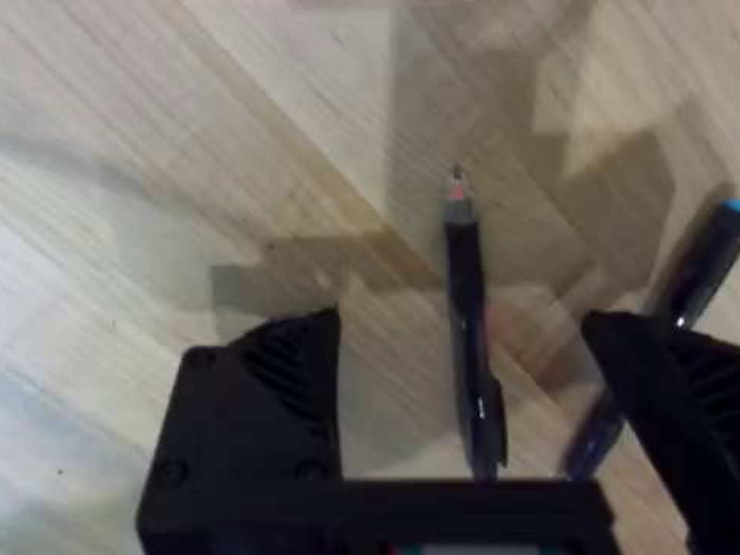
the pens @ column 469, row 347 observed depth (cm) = 21.1
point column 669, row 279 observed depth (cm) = 21.4
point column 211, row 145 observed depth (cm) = 16.9
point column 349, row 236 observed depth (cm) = 19.0
